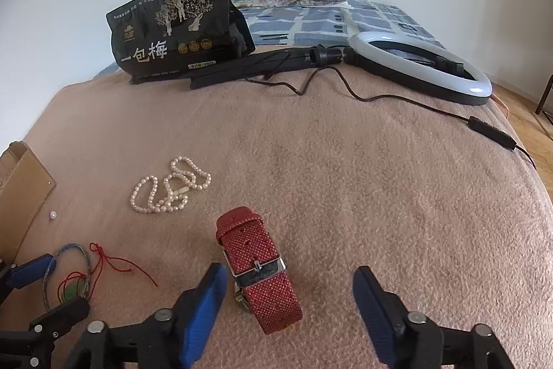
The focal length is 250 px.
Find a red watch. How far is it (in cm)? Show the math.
Position in the image: (255, 263)
Opposite edges: (234, 278), (282, 259)
Span in pixels = sqrt((282 - 234)^2 + (278 - 259)^2) = 52 px
Actual span: about 2.0 cm
Distance = focal length * actual span / span in pixels = 250 * 2.0 / 52 = 9.6 cm
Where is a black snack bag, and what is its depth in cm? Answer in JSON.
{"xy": [184, 26], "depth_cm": 25.3}
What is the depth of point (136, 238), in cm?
15.7
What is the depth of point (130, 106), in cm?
28.7
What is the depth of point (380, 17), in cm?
65.7
